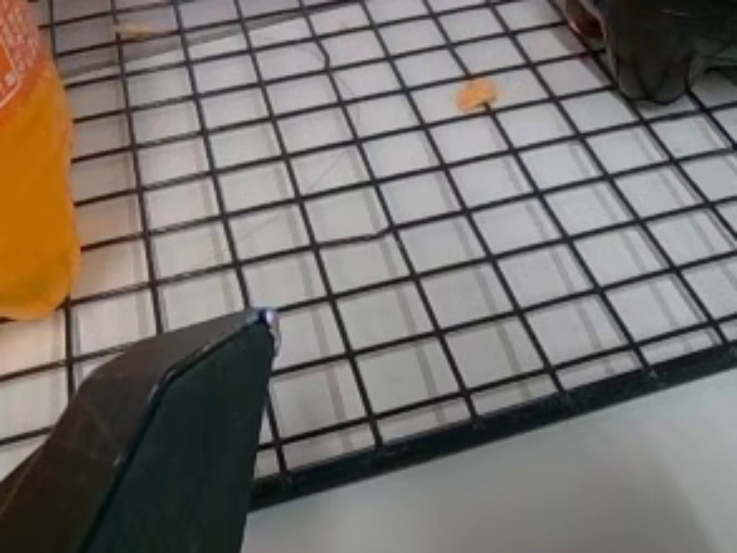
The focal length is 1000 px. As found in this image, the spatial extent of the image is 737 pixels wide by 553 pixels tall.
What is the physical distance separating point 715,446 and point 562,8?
0.119m

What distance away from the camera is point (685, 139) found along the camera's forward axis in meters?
0.186

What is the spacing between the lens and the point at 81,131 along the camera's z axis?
0.686ft

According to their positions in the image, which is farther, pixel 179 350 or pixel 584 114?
pixel 584 114

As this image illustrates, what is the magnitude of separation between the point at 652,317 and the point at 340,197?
62 millimetres

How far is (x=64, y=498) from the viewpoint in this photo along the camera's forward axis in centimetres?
7.2

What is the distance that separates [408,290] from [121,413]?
3.52 inches

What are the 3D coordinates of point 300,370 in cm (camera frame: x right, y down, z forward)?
(-1.0, 1.5, 15.6)

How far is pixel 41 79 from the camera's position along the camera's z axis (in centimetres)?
15.8

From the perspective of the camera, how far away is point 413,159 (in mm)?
191

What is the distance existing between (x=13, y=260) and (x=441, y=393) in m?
0.068

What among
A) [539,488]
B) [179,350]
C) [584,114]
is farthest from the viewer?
[584,114]

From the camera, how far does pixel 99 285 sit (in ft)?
0.576

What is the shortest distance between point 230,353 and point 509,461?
0.057m

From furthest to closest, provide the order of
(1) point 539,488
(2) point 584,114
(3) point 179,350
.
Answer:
(2) point 584,114
(1) point 539,488
(3) point 179,350

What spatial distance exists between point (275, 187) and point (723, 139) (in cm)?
8.6

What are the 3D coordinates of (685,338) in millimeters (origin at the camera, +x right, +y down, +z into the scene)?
(50, 10, 151)

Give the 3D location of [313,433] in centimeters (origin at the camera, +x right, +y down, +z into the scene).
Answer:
(-0.8, 2.3, 14.6)

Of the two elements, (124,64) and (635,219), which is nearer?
(635,219)

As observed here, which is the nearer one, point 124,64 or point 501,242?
point 501,242

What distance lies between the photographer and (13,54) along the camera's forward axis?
15.0 centimetres

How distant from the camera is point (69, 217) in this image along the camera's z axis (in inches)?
6.65

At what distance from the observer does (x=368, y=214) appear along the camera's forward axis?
0.592 ft
